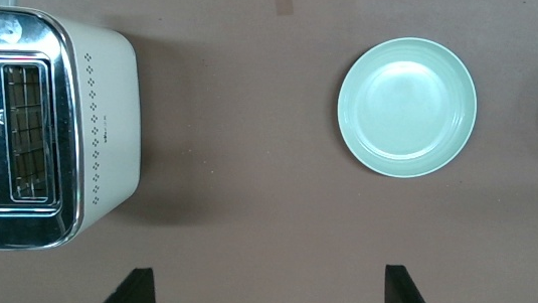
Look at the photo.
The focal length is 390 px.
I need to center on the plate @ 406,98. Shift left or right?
Confirmed: right.

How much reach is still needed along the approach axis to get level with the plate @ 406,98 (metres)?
Around 0.410 metres to go.

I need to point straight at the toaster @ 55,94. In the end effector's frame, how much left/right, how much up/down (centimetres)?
Go 22.8 centimetres left and 7.6 centimetres up.

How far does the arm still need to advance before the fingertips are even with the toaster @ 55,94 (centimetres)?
Approximately 22.5 centimetres.

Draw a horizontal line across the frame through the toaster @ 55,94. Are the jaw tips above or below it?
In the frame, the jaw tips are below the toaster @ 55,94.

